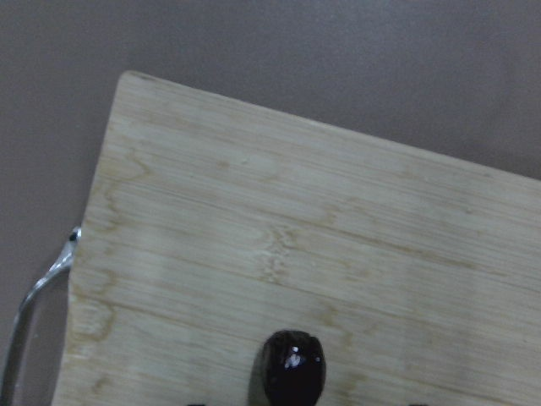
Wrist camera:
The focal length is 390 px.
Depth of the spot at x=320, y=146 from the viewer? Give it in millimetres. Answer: 149 mm
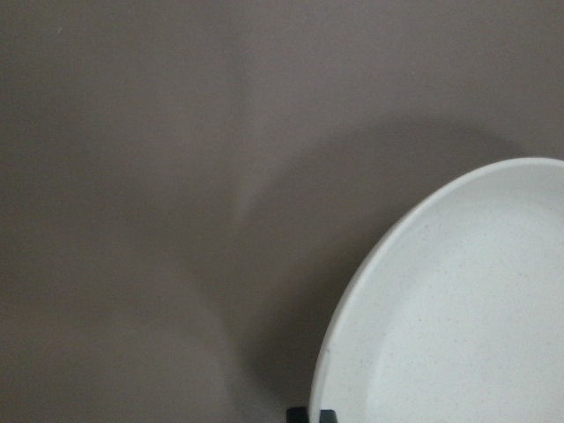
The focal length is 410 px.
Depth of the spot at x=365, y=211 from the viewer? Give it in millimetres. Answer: 181 mm
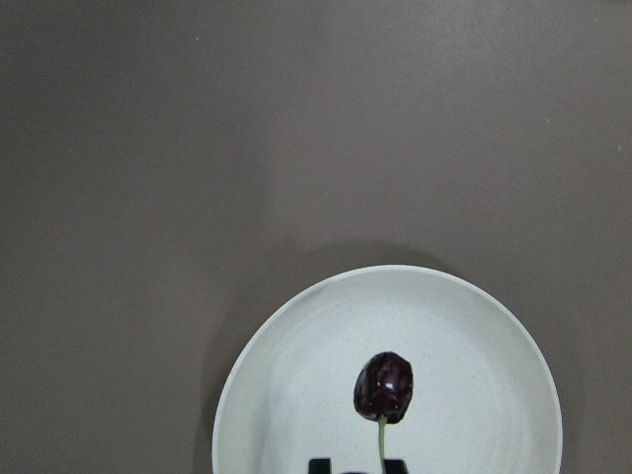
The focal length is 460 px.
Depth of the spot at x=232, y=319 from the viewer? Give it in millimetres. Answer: 276 mm
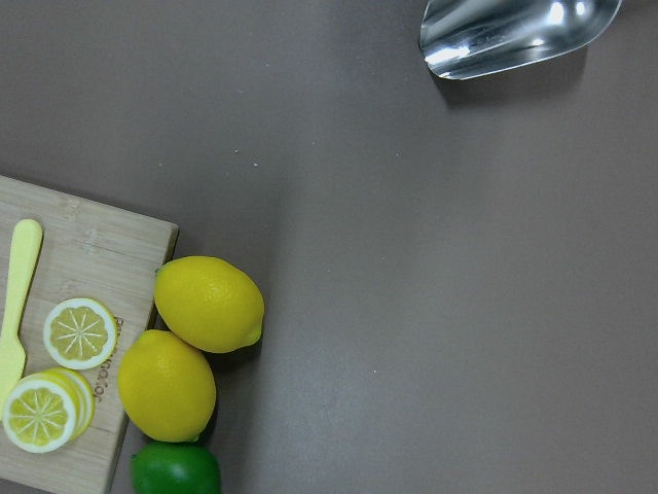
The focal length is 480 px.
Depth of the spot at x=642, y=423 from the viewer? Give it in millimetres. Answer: 399 mm
